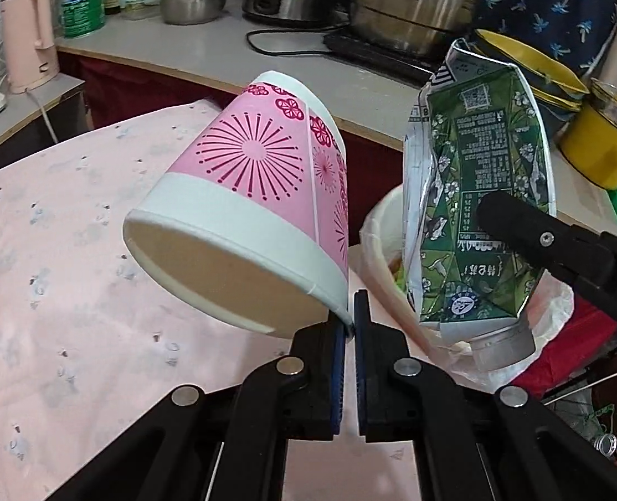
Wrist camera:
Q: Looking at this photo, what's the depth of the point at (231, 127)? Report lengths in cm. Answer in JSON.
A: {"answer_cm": 10.1}
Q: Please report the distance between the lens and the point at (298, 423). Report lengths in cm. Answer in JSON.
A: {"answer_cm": 7.0}
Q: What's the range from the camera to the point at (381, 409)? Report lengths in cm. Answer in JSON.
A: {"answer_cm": 6.9}
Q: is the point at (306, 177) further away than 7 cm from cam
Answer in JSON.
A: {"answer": true}
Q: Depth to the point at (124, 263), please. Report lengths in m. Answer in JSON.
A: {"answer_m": 0.289}
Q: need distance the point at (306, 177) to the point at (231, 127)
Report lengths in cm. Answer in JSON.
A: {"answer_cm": 2.9}
